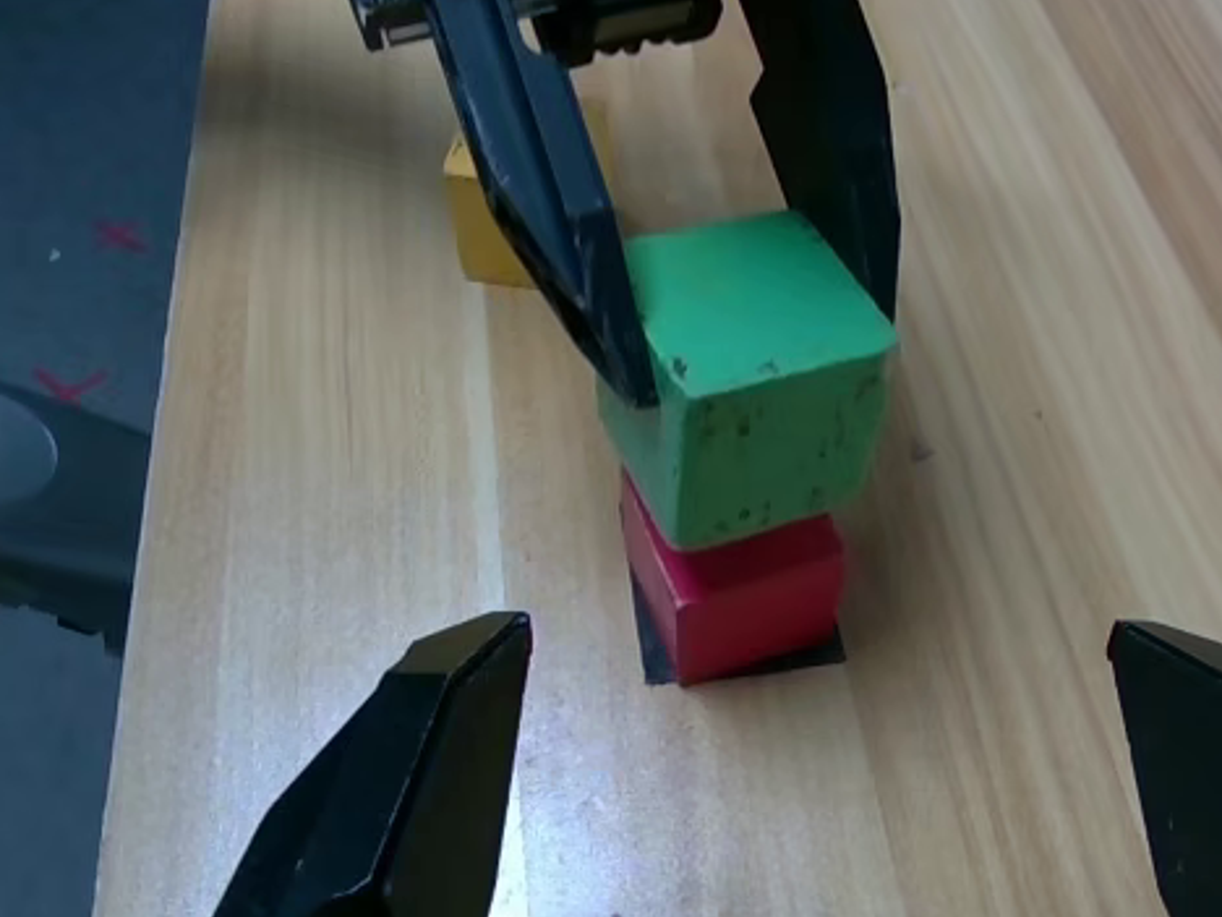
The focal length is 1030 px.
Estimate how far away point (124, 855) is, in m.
0.22
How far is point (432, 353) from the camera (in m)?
0.30
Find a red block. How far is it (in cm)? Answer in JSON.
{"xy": [735, 604], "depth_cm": 22.4}
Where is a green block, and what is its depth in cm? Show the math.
Position in the image: (768, 340)
Edges: (720, 226), (775, 526)
Span in the image = sqrt((775 - 720)**2 + (526 - 226)**2) = 305 px
Actual span ~ 5.8 cm
Distance from the camera = focal length * actual span / span in the image = 1030 * 5.8 / 305 = 19.6 cm
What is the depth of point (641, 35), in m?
0.21
